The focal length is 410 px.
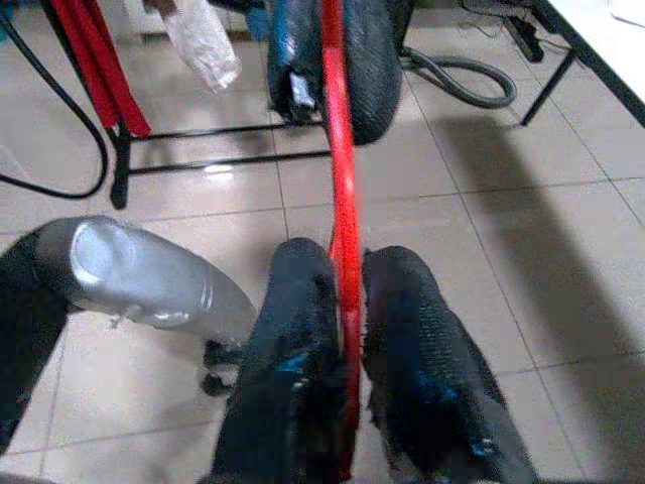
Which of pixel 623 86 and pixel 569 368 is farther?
pixel 569 368

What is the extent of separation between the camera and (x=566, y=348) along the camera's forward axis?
979mm

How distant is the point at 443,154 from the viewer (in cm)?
129.9

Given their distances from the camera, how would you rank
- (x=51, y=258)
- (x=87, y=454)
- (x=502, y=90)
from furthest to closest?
(x=502, y=90), (x=87, y=454), (x=51, y=258)

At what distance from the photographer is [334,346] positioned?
0.219ft

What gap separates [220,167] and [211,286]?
0.79 meters

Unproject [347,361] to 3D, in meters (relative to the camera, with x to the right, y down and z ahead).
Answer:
(0.005, 0.021, 0.070)

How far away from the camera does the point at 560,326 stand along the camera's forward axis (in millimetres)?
1007

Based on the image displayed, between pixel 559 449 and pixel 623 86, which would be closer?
pixel 623 86

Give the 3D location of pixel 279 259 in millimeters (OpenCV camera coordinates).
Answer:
(-9, 5, 86)

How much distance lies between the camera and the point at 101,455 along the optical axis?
792 mm

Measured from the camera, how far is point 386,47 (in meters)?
0.09

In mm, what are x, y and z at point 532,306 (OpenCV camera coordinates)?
(542, 176, 1032)

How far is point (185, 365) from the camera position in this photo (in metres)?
0.89

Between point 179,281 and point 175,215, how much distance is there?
0.72m

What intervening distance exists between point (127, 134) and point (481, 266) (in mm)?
1068

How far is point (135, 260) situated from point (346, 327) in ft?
1.29

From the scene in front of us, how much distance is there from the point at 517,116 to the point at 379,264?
1.56m

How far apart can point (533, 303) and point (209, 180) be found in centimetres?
94.8

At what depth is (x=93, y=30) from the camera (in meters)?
0.81

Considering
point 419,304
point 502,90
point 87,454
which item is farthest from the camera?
point 502,90

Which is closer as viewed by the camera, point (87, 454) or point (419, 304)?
point (419, 304)

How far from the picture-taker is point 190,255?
19.39 inches
